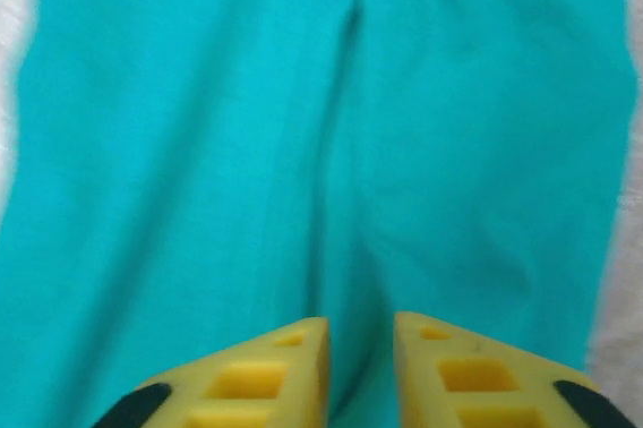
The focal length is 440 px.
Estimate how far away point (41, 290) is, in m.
0.13
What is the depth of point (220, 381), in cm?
6.9
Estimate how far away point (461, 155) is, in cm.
15.7
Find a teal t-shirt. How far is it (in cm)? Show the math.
Pixel: (345, 109)
Edges: (17, 168), (623, 168)
Apparent size = 623 − 17 = 606 px
Actual size ≈ 20.9 cm
Distance from the camera = focal length × actual size / apparent size = 440 × 20.9 / 606 = 15.2 cm
